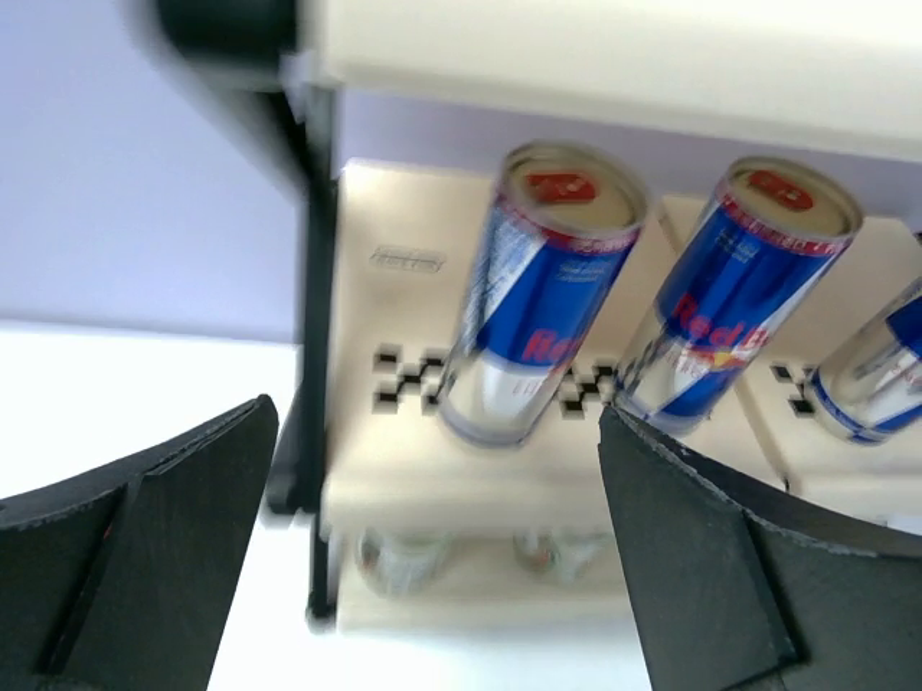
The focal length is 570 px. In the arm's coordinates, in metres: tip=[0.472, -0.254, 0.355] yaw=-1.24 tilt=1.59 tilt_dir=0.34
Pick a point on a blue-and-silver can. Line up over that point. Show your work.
Blue-and-silver can: at (862, 389)
Spot straight below the gripper: (351, 674)
Error right in the image ≈ 0.236 m
Error up in the image ≈ 0.096 m
Image right, in the arm's axes = (cos(yaw), sin(yaw)) = (cos(-1.24), sin(-1.24)) = (0.325, -0.946)
Image up, in the arm's axes = (-sin(yaw), cos(yaw)) = (0.946, 0.325)
Move = error right × image right + error up × image up = 0.236 × (0.325, -0.946) + 0.096 × (0.946, 0.325) = (0.168, -0.192) m
Target = tip + move = (0.472, -0.254) + (0.168, -0.192) = (0.640, -0.446) m
Length of the move = √(0.168² + (-0.192)²) = 0.255 m
Lined up before moving (within 0.02 m)? 0.255 ≥ 0.02, so no
